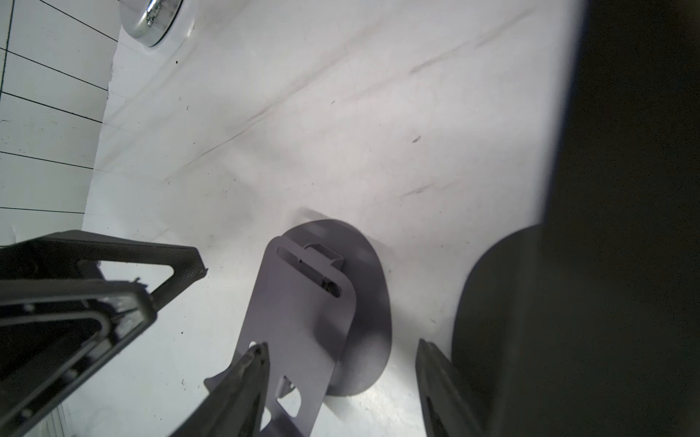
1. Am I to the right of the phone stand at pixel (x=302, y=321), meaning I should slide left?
yes
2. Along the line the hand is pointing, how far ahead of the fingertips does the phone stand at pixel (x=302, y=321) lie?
0.018 m
